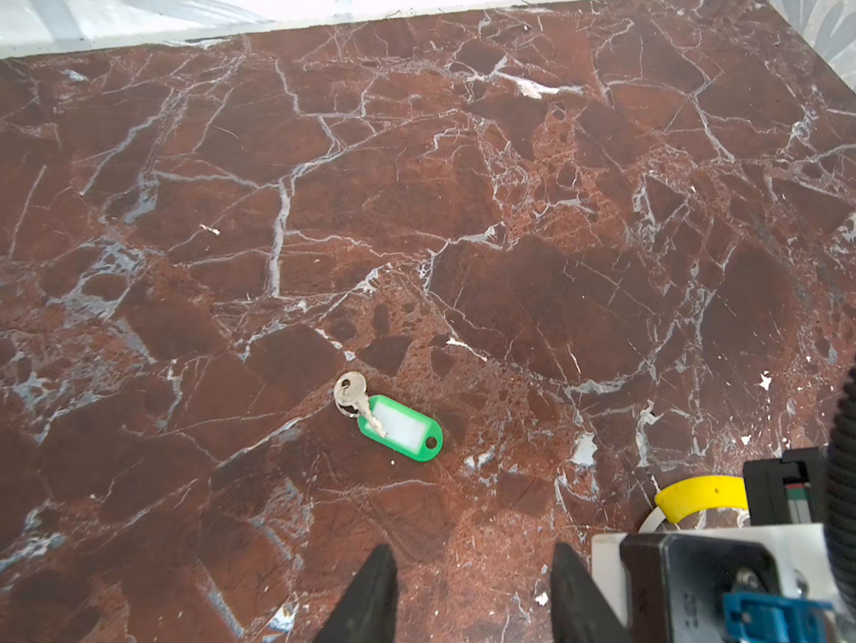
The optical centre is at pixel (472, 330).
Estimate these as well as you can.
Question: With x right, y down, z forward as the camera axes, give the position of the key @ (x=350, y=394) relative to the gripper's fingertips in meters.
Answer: (-0.067, -0.019, 0.132)

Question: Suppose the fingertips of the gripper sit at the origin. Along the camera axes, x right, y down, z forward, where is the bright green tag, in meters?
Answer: (-0.032, 0.002, 0.128)

